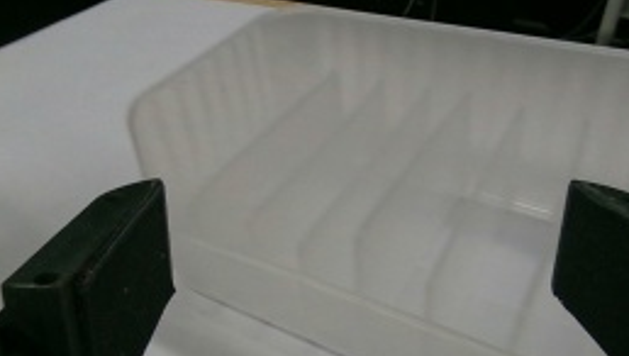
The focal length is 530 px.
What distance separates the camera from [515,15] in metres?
1.63

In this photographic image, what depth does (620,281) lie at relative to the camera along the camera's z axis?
8.6 centimetres

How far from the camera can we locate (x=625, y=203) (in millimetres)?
89

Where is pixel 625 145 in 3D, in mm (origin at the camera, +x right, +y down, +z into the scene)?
(138, -15, 234)

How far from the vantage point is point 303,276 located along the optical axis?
19.1cm

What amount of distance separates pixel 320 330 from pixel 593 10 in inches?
68.34

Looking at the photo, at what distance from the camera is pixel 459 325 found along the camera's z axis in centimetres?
22.9

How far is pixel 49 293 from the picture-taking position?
65mm

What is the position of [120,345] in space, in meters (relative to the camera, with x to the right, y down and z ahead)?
(-0.029, 0.025, 0.078)

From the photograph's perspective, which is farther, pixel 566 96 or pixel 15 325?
pixel 566 96

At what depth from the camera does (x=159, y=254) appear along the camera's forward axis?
0.09m

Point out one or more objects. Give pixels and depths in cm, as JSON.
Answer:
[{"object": "tray", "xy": [483, 203], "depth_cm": 27.5}]

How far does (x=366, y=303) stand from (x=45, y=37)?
1.628 ft

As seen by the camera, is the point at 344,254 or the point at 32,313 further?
the point at 344,254

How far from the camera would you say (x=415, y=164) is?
0.21 m

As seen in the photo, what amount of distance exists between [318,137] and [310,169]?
5.6 cm

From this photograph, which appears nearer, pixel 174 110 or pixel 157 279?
pixel 157 279

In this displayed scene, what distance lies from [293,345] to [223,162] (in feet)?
0.33
